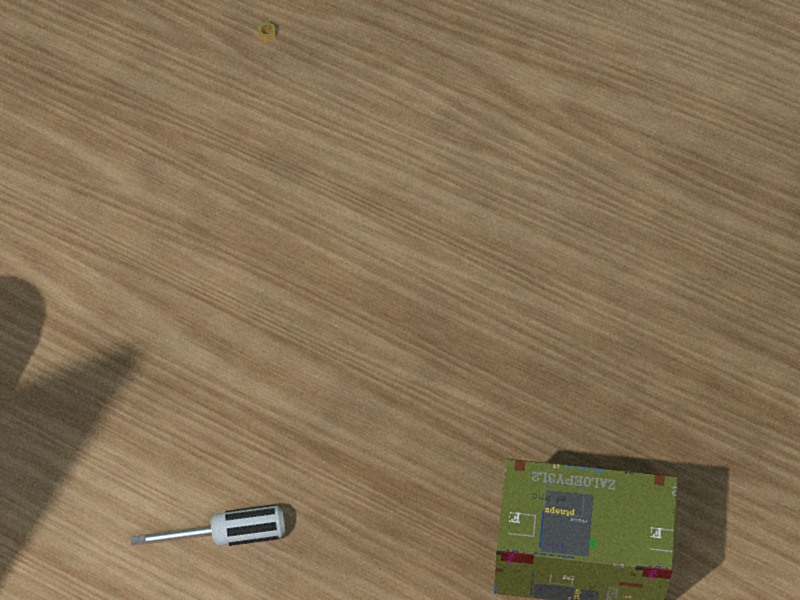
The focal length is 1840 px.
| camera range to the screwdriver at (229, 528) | 1.20 metres |
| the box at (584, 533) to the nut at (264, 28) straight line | 0.50 metres |
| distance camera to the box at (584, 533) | 1.14 metres |
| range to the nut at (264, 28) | 1.42 metres |
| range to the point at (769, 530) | 1.22 metres |
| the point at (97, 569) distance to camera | 1.21 metres |
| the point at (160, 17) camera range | 1.43 metres |
